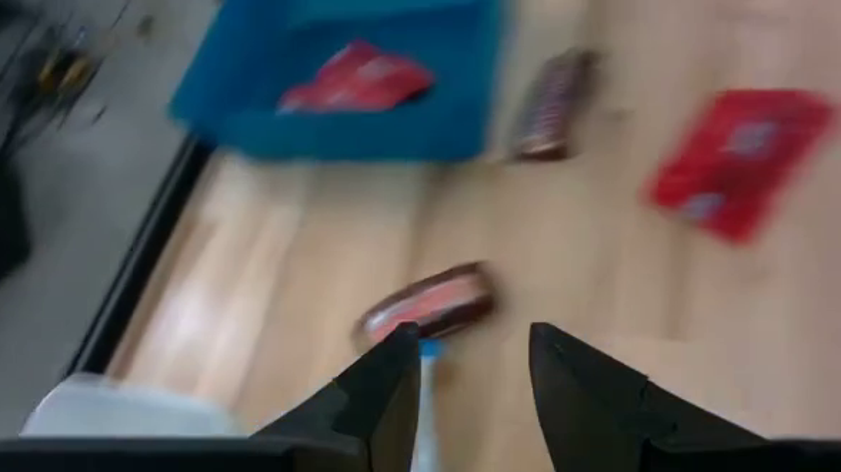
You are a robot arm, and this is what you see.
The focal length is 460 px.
1. Say whether the arm needs to shift left or right to align with the red packet @ (761, 127).
right
2. Camera distance of the red packet @ (761, 127)? Answer in cm. Digits only.
27.4
